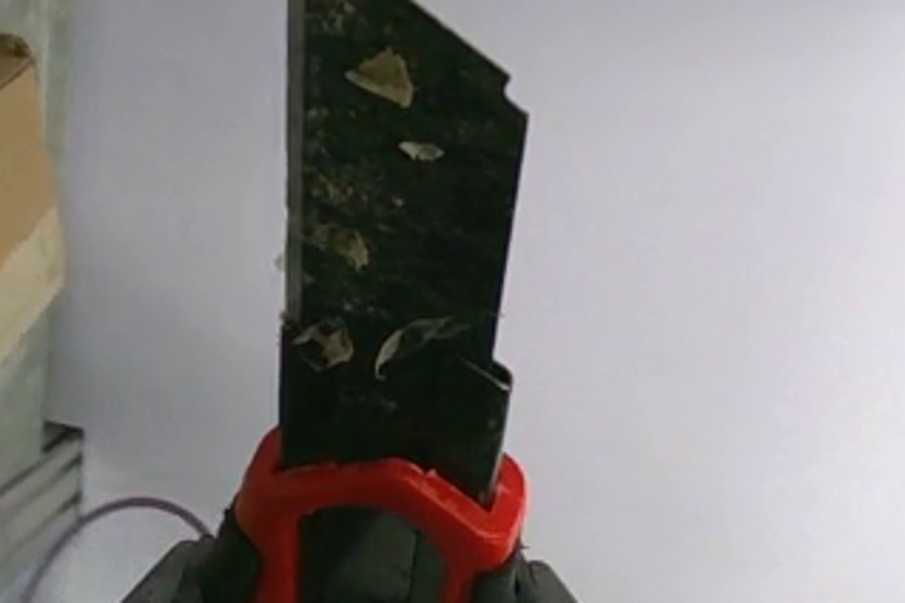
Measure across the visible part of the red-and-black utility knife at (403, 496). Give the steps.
Physical size ≈ 2.8 cm
Opposite edges: (245, 475), (521, 512)
Size in pixels = √((521 - 245)² + (512 - 475)²) = 278 px
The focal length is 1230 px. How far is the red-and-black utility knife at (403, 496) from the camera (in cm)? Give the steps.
Depth = focal length × physical size / size in pixels = 1230 × 2.8 / 278 = 12.4 cm
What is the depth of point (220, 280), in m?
0.810
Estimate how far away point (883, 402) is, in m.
0.779
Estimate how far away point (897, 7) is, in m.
0.707
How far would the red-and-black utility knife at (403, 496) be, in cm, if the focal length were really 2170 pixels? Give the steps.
Depth = focal length × physical size / size in pixels = 2170 × 2.8 / 278 = 21.9 cm
